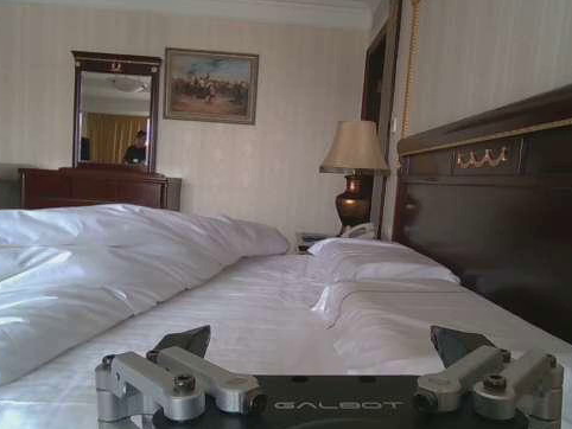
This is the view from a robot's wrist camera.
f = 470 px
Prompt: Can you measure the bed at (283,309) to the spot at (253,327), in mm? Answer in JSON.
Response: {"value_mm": 193}

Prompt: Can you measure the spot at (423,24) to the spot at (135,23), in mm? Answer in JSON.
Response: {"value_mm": 2691}

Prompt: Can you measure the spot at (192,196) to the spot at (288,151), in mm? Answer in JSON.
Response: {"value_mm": 950}

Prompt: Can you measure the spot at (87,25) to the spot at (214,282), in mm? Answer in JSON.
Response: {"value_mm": 3419}

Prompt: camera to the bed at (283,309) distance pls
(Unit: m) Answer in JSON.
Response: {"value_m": 1.334}

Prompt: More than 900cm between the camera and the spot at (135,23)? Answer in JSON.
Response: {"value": false}

